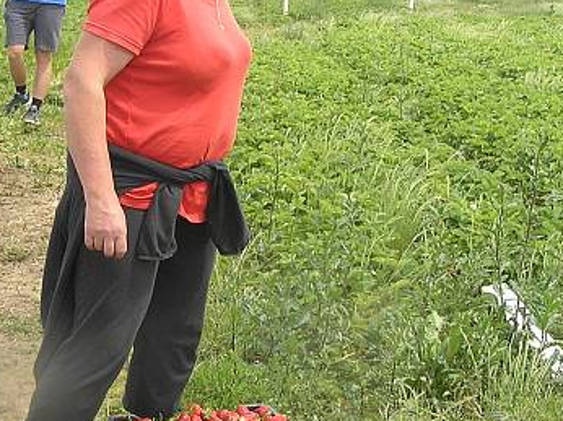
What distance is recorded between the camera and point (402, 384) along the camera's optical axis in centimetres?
485

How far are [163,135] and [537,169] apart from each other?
4170 mm

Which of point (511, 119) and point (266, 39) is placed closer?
point (511, 119)

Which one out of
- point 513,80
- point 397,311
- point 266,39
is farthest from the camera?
point 266,39

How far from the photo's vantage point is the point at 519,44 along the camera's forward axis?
19614 millimetres

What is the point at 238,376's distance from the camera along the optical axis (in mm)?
5091

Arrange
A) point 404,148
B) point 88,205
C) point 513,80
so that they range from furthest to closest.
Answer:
1. point 513,80
2. point 404,148
3. point 88,205

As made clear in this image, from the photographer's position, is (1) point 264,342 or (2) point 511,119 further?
(2) point 511,119

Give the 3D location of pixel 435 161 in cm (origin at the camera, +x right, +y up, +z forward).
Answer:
(114, 36, 927)

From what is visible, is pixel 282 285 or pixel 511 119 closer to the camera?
pixel 282 285

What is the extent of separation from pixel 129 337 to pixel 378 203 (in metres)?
3.73

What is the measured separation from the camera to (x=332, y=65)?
15.1m

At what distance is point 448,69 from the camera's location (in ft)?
48.8

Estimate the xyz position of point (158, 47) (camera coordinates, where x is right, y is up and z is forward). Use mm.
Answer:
(-364, 482, 3714)

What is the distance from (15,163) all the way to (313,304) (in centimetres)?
520

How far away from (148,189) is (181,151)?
0.15 metres

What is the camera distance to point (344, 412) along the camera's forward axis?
4.52 meters

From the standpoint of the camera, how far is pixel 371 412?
4.50m

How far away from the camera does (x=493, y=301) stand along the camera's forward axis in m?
5.89

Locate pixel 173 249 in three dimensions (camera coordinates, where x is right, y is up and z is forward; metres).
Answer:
(-0.34, -0.12, 3.97)

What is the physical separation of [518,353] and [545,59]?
12160mm

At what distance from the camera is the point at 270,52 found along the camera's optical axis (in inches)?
642

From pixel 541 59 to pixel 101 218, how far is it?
1395 centimetres
